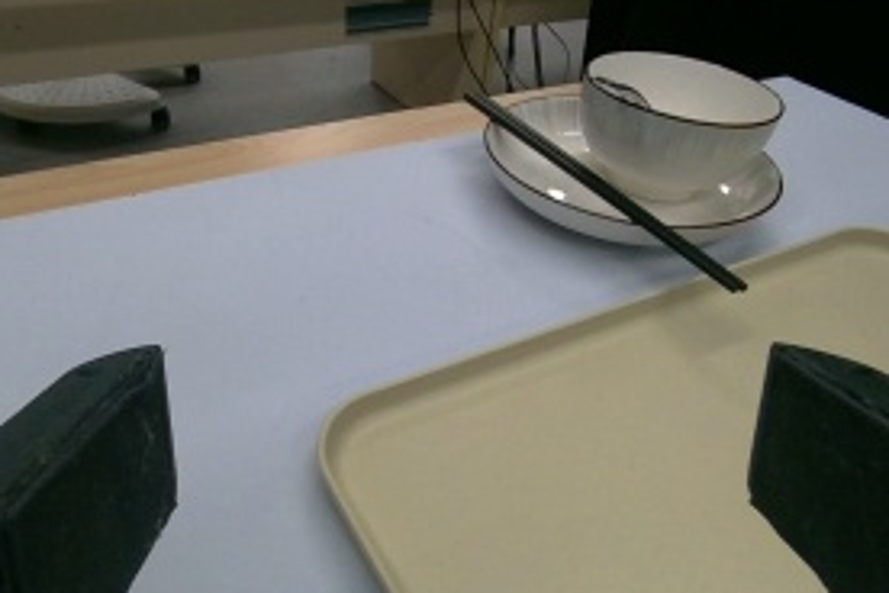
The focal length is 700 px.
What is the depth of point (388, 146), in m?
0.541
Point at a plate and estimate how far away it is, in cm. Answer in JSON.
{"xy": [739, 191], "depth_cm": 43.0}
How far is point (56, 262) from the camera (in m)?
0.368
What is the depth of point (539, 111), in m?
0.487
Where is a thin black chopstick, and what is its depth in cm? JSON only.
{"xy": [610, 191], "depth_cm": 37.7}
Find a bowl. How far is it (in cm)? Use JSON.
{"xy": [687, 91], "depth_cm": 45.2}
